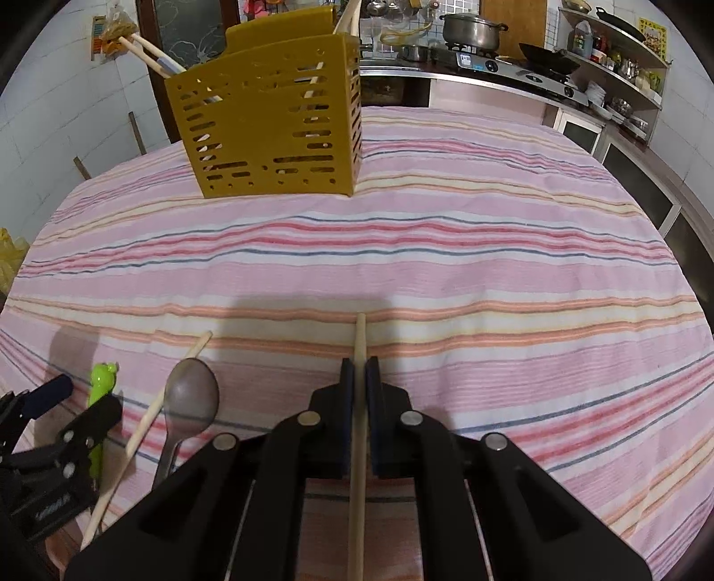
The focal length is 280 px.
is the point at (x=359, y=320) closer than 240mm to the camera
yes
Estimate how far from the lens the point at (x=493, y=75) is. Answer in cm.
approximately 70.5cm
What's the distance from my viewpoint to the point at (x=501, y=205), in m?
approximately 0.195m
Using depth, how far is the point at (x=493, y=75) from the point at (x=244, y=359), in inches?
approximately 46.7in
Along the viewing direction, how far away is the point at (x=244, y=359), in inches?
approximately 5.2in
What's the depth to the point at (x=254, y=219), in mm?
approximately 195mm
